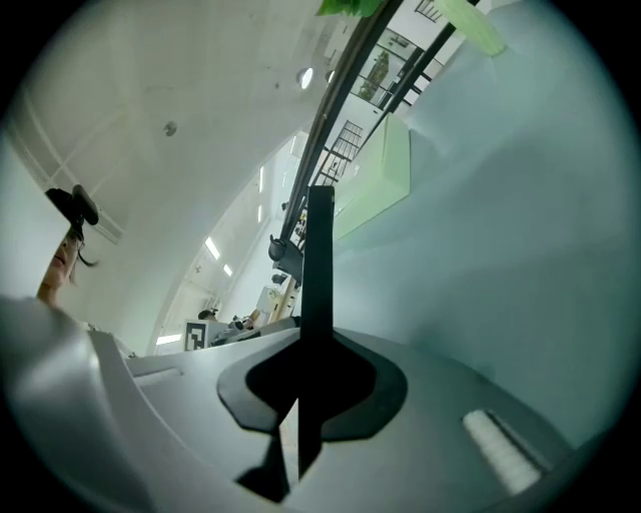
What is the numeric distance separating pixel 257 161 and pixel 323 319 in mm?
3492

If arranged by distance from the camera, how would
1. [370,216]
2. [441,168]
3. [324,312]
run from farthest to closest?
[370,216], [441,168], [324,312]

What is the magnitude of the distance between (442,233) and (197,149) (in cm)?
320.5

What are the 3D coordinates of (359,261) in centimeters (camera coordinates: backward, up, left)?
(-29.8, -1.6, -8.0)

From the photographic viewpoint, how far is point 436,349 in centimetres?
9.2

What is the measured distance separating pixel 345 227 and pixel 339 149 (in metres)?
4.988

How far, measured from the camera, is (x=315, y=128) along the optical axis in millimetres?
521

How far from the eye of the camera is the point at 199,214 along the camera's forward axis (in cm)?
189.6

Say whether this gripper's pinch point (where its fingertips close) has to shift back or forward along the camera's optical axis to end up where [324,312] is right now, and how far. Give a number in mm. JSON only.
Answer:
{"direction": "back", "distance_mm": 21}

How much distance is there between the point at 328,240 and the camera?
0.319 feet

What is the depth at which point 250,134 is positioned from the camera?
101.76 inches

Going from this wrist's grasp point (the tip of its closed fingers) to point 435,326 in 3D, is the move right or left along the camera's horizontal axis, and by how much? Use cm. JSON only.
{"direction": "right", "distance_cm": 10.6}

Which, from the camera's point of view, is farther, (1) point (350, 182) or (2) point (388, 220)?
(1) point (350, 182)

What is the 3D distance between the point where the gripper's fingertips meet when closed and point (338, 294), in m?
0.232

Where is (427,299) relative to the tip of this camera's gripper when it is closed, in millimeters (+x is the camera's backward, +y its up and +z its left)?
(-16, 10, -109)

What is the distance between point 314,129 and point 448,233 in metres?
0.652

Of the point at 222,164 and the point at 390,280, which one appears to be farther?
the point at 222,164

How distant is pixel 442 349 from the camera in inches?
3.43

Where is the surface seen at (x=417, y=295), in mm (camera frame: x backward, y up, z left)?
(-136, -43, -100)

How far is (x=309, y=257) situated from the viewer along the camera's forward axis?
0.095m

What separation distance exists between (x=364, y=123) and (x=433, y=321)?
6424 mm

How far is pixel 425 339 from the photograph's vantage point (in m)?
0.106

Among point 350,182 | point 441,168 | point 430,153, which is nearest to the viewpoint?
point 441,168

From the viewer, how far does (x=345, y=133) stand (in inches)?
178.87

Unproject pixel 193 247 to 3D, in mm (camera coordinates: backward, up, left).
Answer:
(-1808, 76, 1800)

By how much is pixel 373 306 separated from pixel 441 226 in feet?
0.432

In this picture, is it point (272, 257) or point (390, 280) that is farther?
point (272, 257)
